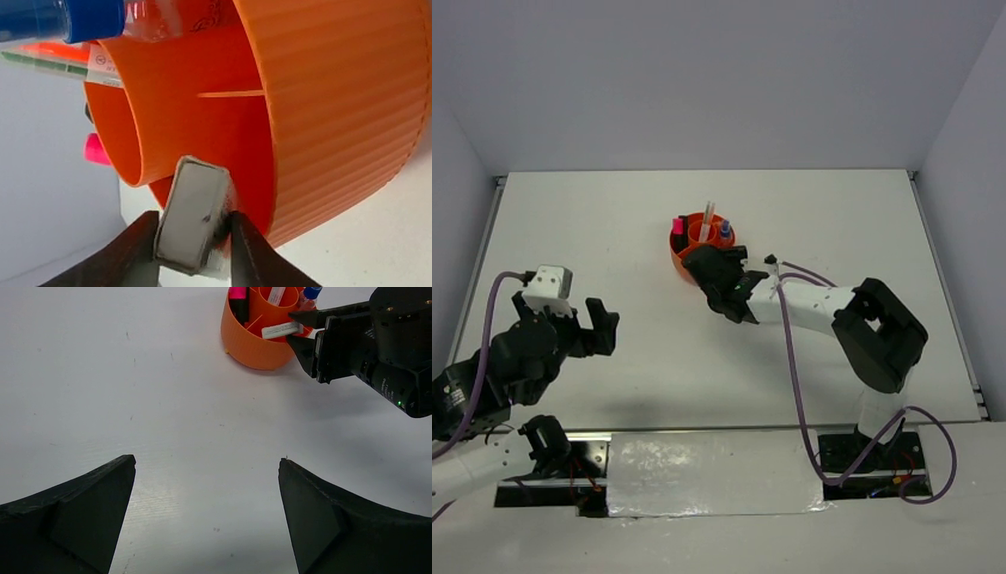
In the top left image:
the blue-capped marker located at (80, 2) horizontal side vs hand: left
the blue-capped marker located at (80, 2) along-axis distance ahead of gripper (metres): 0.03
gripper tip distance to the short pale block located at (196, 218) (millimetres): 18
